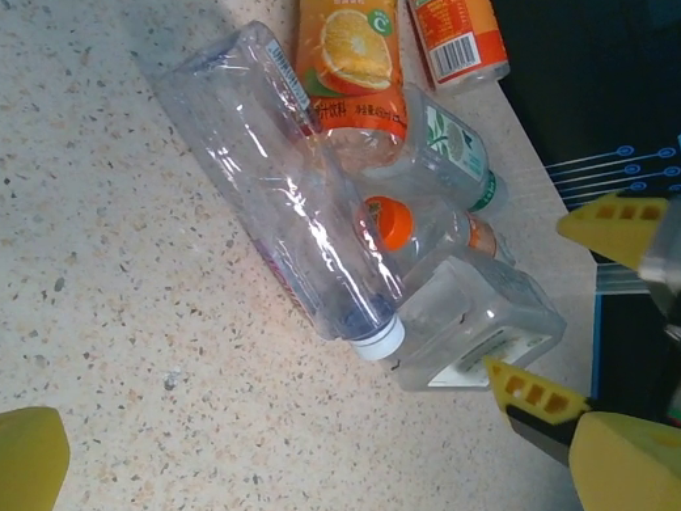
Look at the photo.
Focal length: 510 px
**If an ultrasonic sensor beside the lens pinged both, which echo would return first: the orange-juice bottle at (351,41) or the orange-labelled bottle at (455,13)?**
the orange-juice bottle

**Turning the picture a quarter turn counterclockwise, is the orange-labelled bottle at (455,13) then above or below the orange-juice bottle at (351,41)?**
above

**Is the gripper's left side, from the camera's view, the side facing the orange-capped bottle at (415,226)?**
no

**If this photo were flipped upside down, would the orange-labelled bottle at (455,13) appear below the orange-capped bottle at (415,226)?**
yes

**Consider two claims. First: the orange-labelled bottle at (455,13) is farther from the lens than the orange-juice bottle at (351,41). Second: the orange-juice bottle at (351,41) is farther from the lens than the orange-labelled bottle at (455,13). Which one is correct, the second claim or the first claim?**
the first claim

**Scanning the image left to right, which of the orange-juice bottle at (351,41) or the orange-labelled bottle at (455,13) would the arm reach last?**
the orange-labelled bottle

